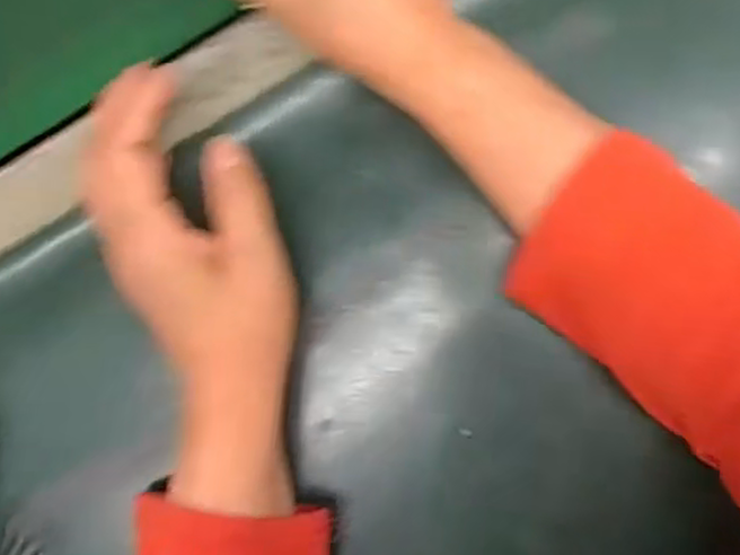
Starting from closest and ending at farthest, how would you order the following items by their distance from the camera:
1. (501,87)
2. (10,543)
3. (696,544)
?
(501,87) < (696,544) < (10,543)

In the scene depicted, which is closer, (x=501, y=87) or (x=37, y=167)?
(x=501, y=87)

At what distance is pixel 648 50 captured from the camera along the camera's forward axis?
0.41 meters

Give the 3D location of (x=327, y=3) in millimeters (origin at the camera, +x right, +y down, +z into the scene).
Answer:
(-17, -119, 355)

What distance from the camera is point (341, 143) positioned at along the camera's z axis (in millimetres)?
400

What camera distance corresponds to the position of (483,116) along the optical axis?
34.9cm

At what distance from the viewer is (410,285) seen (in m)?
0.41

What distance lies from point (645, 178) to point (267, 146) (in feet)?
0.58

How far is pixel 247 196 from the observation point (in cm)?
36.6

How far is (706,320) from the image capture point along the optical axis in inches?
12.81

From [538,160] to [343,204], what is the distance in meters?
0.10

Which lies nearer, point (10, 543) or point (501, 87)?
point (501, 87)

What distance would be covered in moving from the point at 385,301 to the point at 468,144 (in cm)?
9.6

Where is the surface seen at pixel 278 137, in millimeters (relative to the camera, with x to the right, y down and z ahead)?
(-43, -69, 400)

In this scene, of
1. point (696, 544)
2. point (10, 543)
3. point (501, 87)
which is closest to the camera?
point (501, 87)

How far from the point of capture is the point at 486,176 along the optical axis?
1.174 ft

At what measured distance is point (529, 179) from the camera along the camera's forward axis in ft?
1.15

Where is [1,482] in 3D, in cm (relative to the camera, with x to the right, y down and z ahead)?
(-19.1, 10.7, 43.9)

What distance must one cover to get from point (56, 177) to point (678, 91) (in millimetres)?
326

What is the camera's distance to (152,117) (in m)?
0.36

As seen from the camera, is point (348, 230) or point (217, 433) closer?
point (217, 433)

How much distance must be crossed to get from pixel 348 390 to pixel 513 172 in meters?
0.14
